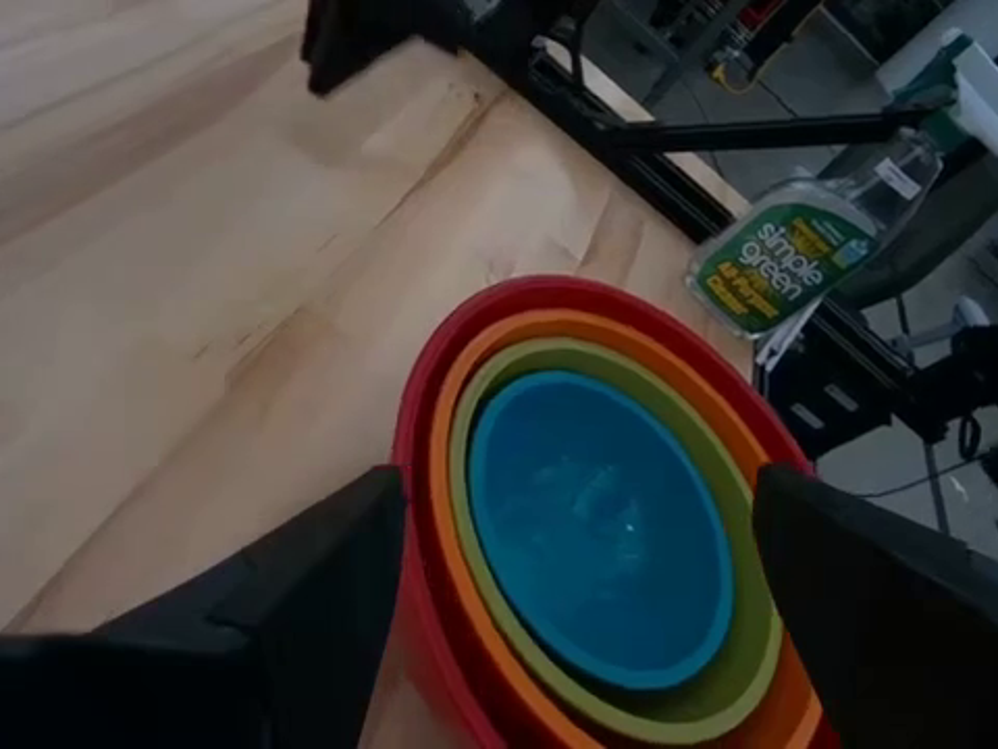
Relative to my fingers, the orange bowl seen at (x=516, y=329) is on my left.
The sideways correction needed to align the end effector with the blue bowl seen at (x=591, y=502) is 2.2 cm right.
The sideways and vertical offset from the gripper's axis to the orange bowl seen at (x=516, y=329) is 1.7 cm left and 3.0 cm down.
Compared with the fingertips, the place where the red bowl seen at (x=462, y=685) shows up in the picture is lower.
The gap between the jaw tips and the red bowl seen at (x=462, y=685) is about 12.2 cm.
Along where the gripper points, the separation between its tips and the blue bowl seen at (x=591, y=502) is 21.4 cm.
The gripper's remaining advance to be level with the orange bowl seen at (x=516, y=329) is 20.9 cm.
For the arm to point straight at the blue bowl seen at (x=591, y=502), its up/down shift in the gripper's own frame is 12.5 cm down.
